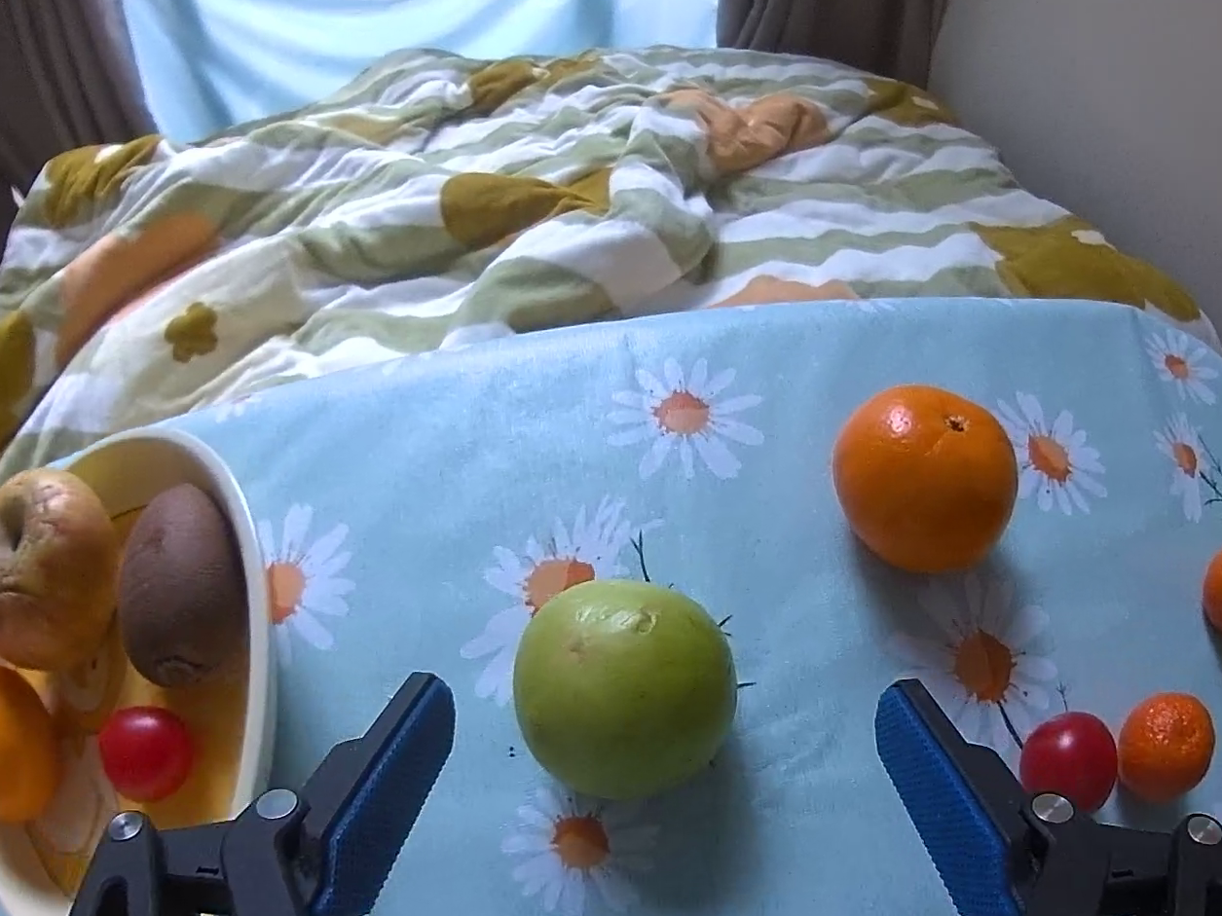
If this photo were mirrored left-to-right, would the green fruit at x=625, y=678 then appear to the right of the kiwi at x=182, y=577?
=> no
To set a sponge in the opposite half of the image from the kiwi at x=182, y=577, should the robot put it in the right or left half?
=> right
